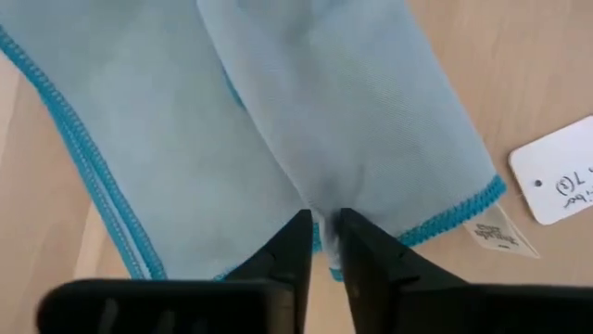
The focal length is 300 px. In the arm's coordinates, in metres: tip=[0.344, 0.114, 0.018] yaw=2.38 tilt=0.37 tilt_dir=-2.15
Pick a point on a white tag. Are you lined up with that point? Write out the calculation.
White tag: pixel (495, 232)
Spot straight below the gripper: (326, 218)
Offset right in the image ≈ 0.073 m
Offset up in the image ≈ -0.008 m
Image right, in the arm's axes = (cos(yaw), sin(yaw)) = (cos(2.38), sin(2.38)) = (-0.724, 0.690)
Image up, in the arm's axes = (-sin(yaw), cos(yaw)) = (-0.690, -0.724)
Move = offset right · image right + offset up · image up = 0.073 · (-0.724, 0.690) + (-0.008) · (-0.690, -0.724) = (-0.047, 0.056) m
New position = tip + move = (0.344, 0.114) + (-0.047, 0.056) = (0.297, 0.170) m
Distance to move = √((-0.047)² + 0.056²) = 0.073 m
Lined up (within 0.02 m)? 0.073 ≥ 0.02, so no
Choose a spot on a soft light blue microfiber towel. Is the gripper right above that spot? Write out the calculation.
Soft light blue microfiber towel: pixel (246, 110)
Spot straight below the gripper: (326, 218)
Offset right in the image ≈ -0.035 m
Offset up in the image ≈ 0.045 m
Image right, in the arm's axes = (cos(yaw), sin(yaw)) = (cos(2.38), sin(2.38)) = (-0.724, 0.690)
Image up, in the arm's axes = (-sin(yaw), cos(yaw)) = (-0.690, -0.724)
Move = offset right · image right + offset up · image up = -0.035 · (-0.724, 0.690) + 0.045 · (-0.690, -0.724) = (-0.006, -0.057) m
New position = tip + move = (0.344, 0.114) + (-0.006, -0.057) = (0.338, 0.057) m
Distance to move = √((-0.006)² + (-0.057)²) = 0.057 m
Lined up (within 0.02 m)? 0.057 ≥ 0.02, so no
